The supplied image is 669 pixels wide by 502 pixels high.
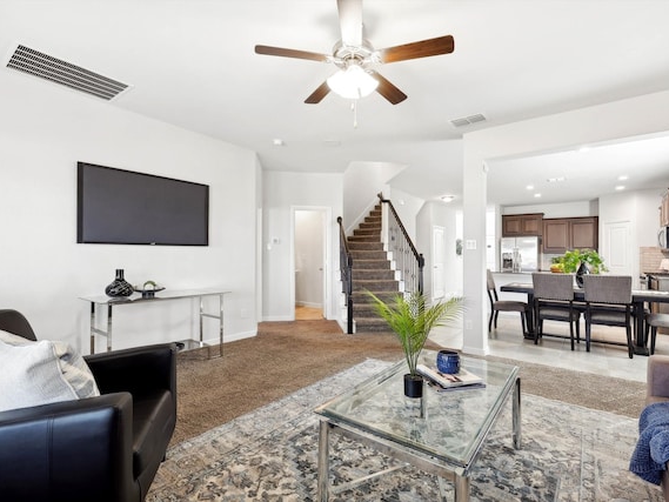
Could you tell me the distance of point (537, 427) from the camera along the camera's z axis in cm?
228

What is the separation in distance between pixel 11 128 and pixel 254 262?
2865 mm

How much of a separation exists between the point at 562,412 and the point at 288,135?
12.9 ft

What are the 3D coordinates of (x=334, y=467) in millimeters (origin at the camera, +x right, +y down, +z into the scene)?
(0, 1190, 1849)

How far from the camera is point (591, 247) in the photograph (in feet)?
26.0

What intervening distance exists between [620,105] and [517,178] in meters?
3.11

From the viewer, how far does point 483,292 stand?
4013 millimetres

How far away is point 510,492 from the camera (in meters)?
1.65

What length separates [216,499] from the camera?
1607mm

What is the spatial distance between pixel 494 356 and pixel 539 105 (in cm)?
276

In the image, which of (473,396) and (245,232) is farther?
(245,232)

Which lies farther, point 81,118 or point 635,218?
point 635,218

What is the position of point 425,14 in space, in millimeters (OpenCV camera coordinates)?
(565, -1474, 2095)

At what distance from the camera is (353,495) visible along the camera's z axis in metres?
1.63

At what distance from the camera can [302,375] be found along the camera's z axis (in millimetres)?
3280

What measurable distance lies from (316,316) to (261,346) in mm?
2263

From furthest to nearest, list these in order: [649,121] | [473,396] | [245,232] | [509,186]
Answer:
[509,186] > [245,232] > [649,121] > [473,396]

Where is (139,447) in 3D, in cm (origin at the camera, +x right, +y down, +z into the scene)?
(-76, 77, 132)

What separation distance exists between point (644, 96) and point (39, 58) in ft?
17.0

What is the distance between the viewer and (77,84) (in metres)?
2.99

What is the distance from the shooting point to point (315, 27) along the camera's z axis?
224cm

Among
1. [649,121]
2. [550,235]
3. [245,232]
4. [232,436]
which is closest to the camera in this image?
[232,436]
